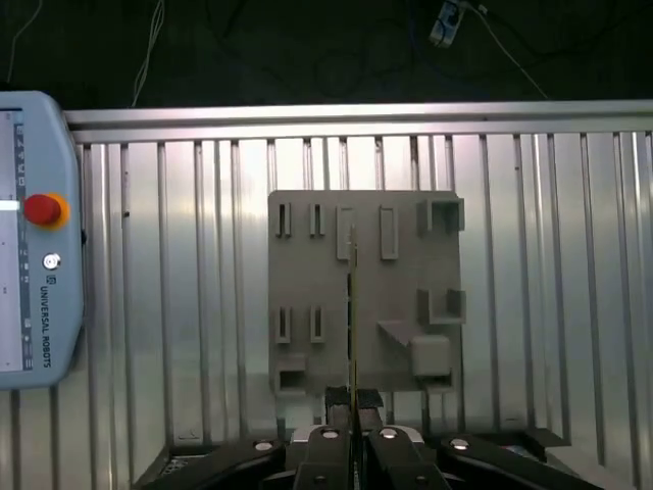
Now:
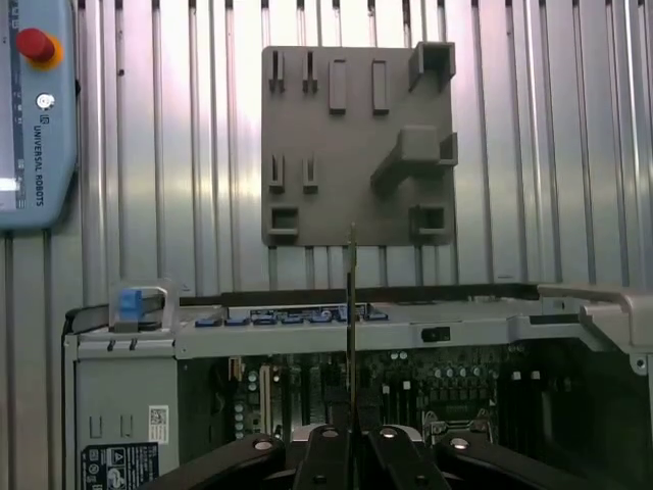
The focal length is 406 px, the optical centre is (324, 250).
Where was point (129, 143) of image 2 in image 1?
[135, 290]
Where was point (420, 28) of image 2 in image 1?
[428, 163]
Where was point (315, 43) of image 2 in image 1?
[322, 185]
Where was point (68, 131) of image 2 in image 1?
[75, 290]
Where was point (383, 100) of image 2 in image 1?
[390, 249]
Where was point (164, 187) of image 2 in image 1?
[171, 337]
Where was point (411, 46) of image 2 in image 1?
[419, 186]
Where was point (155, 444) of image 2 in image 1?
out of view
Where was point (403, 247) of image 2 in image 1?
[410, 393]
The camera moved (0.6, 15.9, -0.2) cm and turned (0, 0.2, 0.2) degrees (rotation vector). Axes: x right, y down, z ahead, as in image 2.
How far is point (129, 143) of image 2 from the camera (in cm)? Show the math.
Match in image 1: (135, 290)
Lens distortion: small
Corrected for the turn = (135, 290) rotated by (0, -0.2, -0.2) degrees = (133, 291)
Disparity in y = 291 - 143 = 148 px
Pixels from centre = 291 - 250 = 41 px
Depth = (focal length × move down - pixels from centre × move ahead) / disparity = (406 × 15.9 - 41 × (-0.2)) / 148 = (6455.4 - (-8.2)) / 148 = 6463.6 / 148 = 43.7 cm
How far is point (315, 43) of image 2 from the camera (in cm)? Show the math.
Match in image 1: (322, 185)
Lens distortion: small
Corrected for the turn = (322, 185) rotated by (0, -0.2, -0.2) degrees = (320, 185)
Disparity in y = 185 - 43 = 142 px
Pixels from centre = 185 - 250 = -65 px
Depth = (focal length × move down - pixels from centre × move ahead) / disparity = (406 × 15.9 - (-65) × (-0.2)) / 142 = (6455.4 - 13) / 142 = 6442.4 / 142 = 45.4 cm
